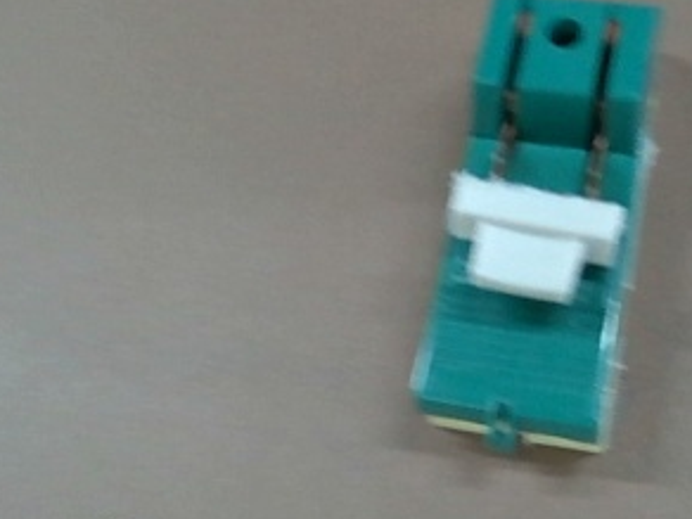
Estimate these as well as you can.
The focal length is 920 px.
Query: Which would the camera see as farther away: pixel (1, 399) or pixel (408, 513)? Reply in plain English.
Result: Pixel (1, 399) sits farther back.
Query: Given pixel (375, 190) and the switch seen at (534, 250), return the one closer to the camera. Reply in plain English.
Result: The switch seen at (534, 250), I think.
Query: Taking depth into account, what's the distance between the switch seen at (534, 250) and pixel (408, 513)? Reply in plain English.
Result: 0.075 metres
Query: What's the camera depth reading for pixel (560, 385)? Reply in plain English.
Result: That's 0.199 metres.
